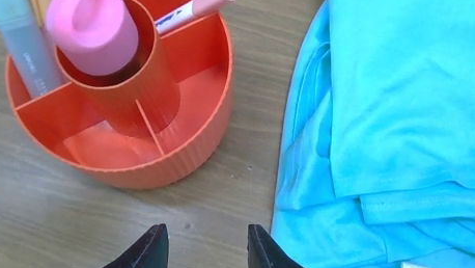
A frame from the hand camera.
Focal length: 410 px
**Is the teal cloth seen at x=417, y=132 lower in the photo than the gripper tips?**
no

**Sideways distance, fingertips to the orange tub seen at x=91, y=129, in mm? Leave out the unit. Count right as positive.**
-98

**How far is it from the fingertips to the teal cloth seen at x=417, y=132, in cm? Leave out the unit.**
24.9

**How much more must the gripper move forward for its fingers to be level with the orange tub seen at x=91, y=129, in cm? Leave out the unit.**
16.2

